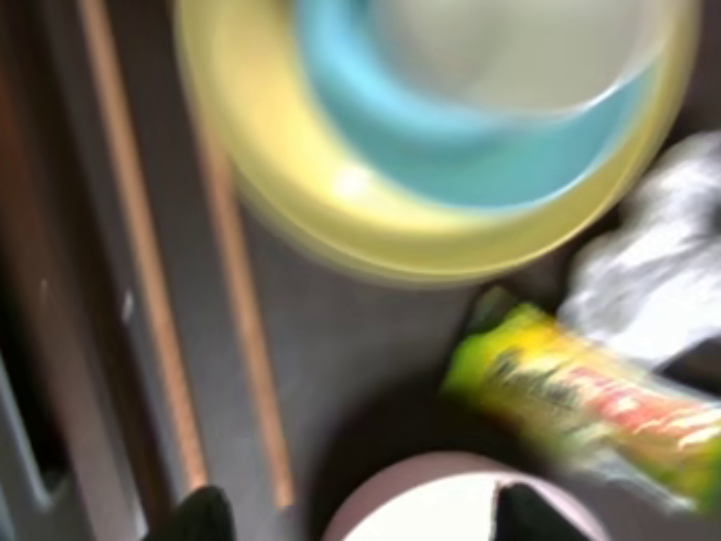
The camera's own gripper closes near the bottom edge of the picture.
**Question:** Would you say the light blue bowl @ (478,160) is left or right of the gripper?
**Answer:** right

**Question:** The yellow plate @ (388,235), left or right of the fingertips, and how much?
**Answer:** right 0.013 m

**Question:** I'd like the distance from the camera to the light blue bowl.
**Answer:** about 0.250 m

